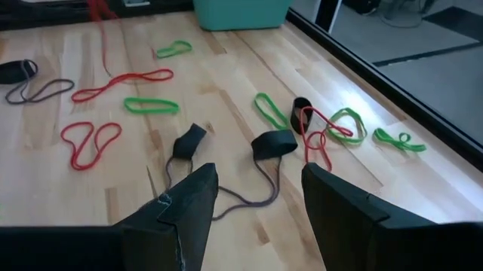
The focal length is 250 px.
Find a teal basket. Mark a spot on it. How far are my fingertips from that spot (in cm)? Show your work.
Where the fingertips would meet: at (263, 176), depth ≈ 10.9 cm
Teal basket: at (222, 14), depth ≈ 45.8 cm
Ahead = object depth - fingertip depth = 45.8 - 10.9 = 34.9 cm
Right of the fingertips ≈ -4.4 cm
Down from the fingertips ≈ -24.4 cm
Distance = √(ahead² + right² + down²) = √(34.9² + (-4.4)² + (-24.4)²) = 42.8 cm
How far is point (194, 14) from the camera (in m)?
0.54
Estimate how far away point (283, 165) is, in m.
0.28
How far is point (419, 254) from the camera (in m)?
0.05
